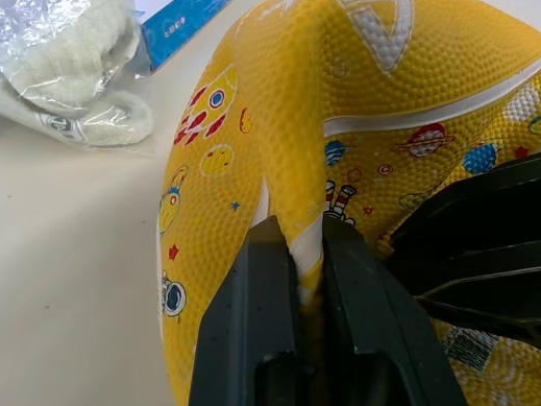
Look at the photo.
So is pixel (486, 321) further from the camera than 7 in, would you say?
No.
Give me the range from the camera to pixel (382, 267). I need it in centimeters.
7.0 cm.
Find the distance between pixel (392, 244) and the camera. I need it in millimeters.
130 mm.
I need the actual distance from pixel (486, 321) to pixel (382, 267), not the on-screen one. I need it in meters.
The distance is about 0.051 m.
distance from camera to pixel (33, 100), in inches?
Maybe 9.4 in.
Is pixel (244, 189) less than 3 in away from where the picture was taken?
No.
